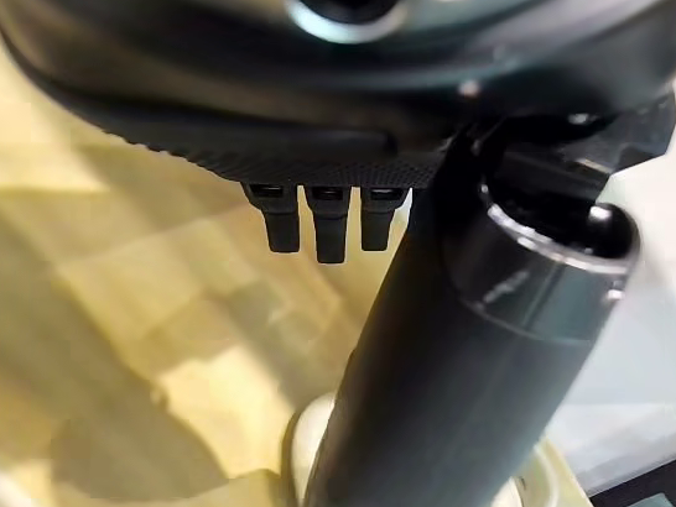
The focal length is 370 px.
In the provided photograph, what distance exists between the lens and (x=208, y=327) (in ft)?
0.50

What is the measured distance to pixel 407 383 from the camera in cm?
6.8

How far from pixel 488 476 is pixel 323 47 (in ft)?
0.26

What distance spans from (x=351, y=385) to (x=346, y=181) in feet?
0.15

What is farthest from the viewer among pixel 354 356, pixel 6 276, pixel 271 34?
pixel 6 276

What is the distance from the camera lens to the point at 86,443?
4.06 inches

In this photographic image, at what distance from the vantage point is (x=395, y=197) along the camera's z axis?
126mm

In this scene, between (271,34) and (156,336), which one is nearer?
(271,34)

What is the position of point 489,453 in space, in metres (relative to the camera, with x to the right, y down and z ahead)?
(0.028, 0.037, 0.068)

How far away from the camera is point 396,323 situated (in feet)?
0.23

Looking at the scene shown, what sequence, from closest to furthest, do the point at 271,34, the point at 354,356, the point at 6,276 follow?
1. the point at 271,34
2. the point at 354,356
3. the point at 6,276

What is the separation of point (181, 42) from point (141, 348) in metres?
0.12

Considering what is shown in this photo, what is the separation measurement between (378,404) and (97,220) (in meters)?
0.12

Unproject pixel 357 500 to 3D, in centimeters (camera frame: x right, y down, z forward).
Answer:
(0.5, 5.8, 8.8)

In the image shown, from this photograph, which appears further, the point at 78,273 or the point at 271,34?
the point at 78,273

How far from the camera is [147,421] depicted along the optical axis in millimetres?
125

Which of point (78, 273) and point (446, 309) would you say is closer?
point (446, 309)

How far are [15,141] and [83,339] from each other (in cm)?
7.1

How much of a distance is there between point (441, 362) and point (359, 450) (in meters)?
0.04

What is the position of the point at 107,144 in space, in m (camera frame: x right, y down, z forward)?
(-0.090, -0.043, 0.155)

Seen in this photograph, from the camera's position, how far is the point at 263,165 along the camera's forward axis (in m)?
0.07

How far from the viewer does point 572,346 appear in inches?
2.14

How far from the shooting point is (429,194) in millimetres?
63
